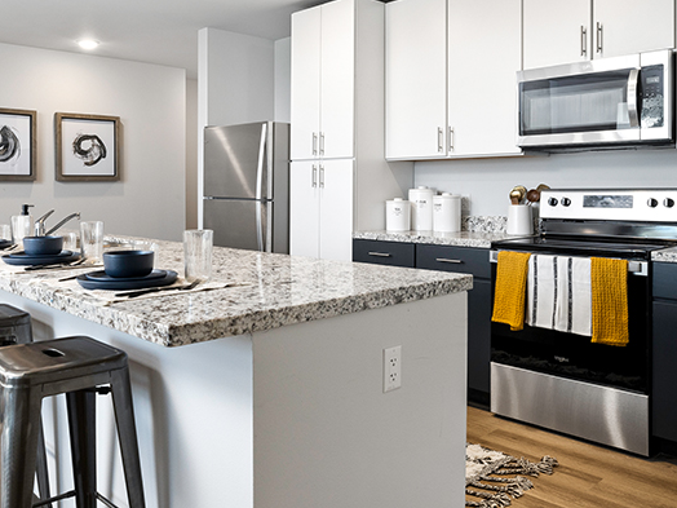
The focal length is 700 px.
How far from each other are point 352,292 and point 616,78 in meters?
2.14

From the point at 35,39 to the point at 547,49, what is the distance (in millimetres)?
3849

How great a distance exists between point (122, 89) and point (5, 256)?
13.8 feet

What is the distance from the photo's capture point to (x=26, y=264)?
204 cm

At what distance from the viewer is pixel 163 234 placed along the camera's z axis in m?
6.43

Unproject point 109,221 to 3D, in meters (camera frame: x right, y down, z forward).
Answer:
(-2.02, -0.28, 6.01)

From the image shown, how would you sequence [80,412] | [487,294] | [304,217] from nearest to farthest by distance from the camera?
[80,412], [487,294], [304,217]

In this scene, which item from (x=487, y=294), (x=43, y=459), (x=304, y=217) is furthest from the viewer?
(x=304, y=217)

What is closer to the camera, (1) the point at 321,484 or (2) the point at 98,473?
(1) the point at 321,484

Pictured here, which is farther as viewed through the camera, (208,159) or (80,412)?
(208,159)

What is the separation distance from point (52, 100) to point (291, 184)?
101 inches

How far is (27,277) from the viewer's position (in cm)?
183

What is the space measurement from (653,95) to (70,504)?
9.10ft

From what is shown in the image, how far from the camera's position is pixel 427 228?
4.04m

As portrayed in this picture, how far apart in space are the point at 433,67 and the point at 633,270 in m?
1.59

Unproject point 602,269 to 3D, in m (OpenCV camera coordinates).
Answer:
(1.08, 0.06, 2.94)

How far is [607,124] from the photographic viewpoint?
3.20 meters

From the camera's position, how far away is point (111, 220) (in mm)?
6031

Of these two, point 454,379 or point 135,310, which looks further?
point 454,379

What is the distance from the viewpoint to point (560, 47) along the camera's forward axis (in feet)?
11.0

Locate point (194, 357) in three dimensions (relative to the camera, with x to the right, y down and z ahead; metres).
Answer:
(-0.33, 0.23, 1.56)

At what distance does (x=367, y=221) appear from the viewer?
4.06m

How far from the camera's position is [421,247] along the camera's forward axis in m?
3.65
